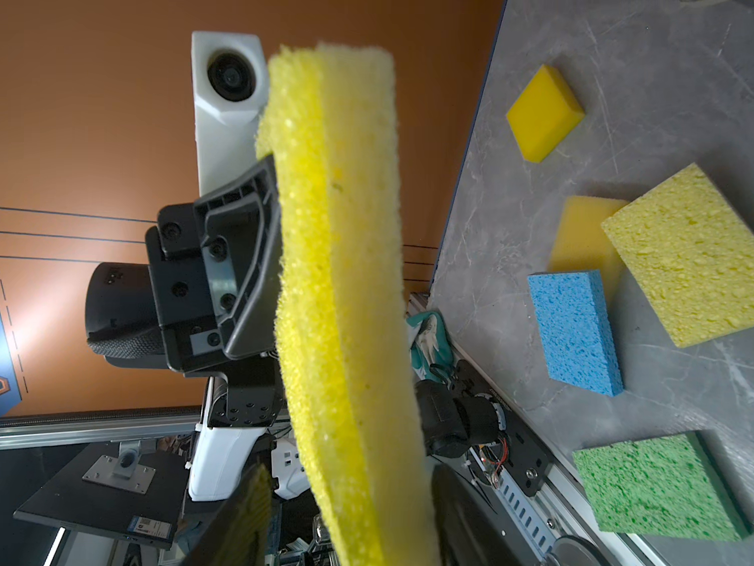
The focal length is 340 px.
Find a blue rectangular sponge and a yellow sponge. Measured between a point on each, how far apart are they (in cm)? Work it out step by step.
Blue rectangular sponge: at (566, 295), depth ≈ 35.4 cm
Yellow sponge: at (716, 287), depth ≈ 26.1 cm
Offset across the image ≈ 5.8 cm
Depth offset = 35.4 − 26.1 = 9.3 cm
Total distance = √(offset across the image² + depth offset²) = √(5.8² + 9.3²) = 11.0 cm
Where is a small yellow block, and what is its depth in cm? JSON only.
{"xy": [545, 113], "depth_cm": 41.1}
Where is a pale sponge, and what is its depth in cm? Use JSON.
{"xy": [328, 124], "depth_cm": 5.9}
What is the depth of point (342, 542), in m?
0.074
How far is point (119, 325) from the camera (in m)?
0.203
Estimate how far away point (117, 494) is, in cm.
62.1
